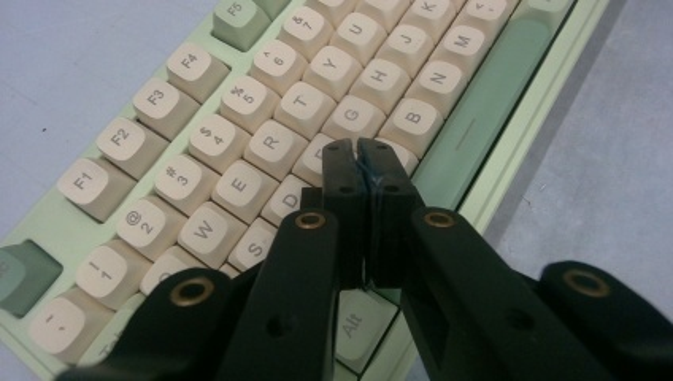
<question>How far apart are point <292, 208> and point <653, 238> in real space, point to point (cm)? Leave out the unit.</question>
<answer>13.0</answer>
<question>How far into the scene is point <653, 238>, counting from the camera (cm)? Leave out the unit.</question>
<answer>12.4</answer>
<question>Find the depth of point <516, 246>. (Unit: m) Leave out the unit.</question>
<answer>0.129</answer>
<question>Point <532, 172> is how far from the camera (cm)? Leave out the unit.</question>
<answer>13.8</answer>
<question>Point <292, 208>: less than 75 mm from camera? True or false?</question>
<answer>false</answer>
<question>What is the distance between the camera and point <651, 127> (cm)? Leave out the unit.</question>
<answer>13.8</answer>
